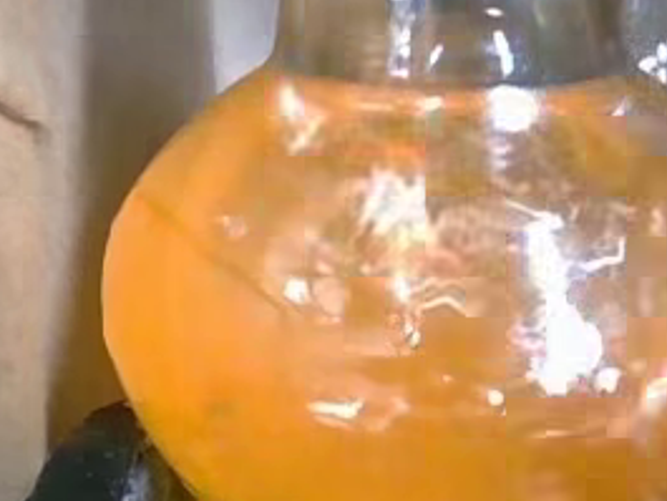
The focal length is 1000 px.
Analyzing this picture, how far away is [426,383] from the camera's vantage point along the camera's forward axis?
70 mm

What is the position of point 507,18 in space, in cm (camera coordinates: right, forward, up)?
(1.2, 7.1, 1.6)

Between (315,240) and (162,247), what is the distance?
0.013m

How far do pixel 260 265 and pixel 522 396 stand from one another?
21mm

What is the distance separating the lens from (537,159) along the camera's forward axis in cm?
7.3

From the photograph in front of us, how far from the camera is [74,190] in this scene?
97 millimetres

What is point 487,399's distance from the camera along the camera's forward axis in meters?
0.069

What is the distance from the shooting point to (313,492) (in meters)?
0.073

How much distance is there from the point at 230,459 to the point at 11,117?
0.035m

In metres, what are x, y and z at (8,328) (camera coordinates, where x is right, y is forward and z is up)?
(-0.027, 0.083, -0.007)

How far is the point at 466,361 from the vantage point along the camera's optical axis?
0.069 metres

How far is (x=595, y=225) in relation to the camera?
0.072 meters

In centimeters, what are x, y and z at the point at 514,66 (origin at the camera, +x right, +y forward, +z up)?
(1.3, 7.4, 1.3)

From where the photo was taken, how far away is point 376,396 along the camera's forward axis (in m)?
0.070

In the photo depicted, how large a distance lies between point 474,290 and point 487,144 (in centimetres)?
1.1

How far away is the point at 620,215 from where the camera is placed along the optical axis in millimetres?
72
